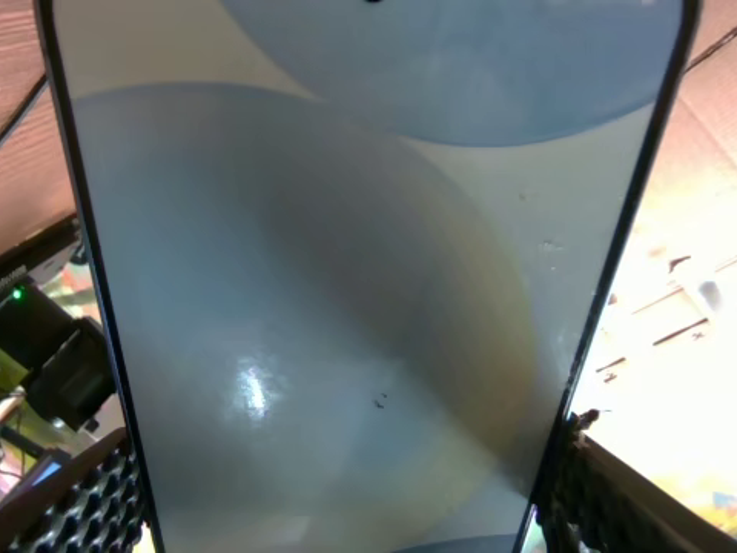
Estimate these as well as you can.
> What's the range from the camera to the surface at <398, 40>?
61 mm.
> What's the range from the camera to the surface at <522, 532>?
98 mm.
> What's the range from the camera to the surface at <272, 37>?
60 mm.
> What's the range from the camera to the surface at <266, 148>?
65 mm.
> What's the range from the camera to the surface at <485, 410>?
87 mm.
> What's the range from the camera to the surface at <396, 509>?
97 mm.
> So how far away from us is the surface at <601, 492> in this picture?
77 mm.
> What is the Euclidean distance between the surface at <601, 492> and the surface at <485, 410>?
20 mm.
